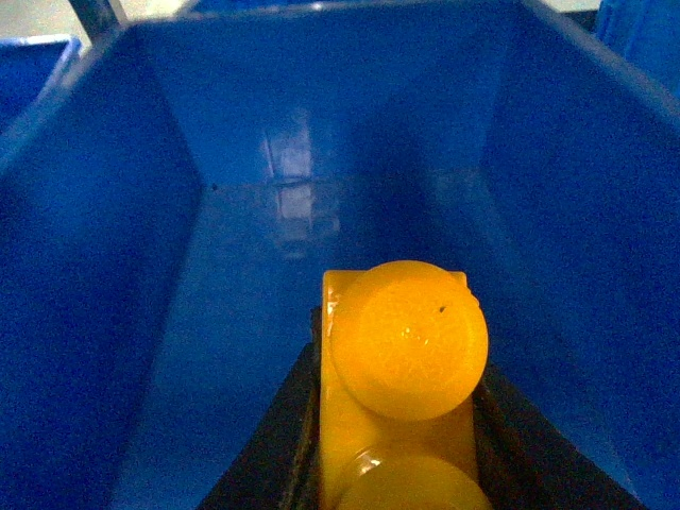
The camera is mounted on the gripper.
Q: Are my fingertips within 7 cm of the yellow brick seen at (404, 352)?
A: Yes.
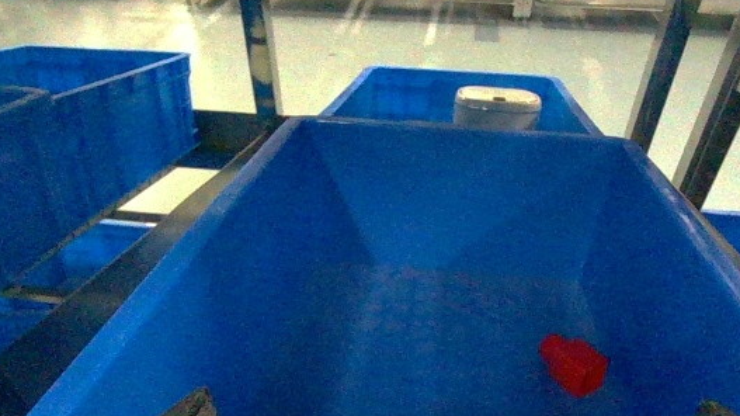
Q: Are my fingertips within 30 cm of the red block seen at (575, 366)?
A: No.
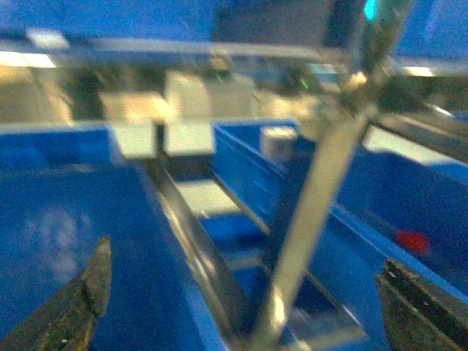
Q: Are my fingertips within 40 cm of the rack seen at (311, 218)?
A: Yes.
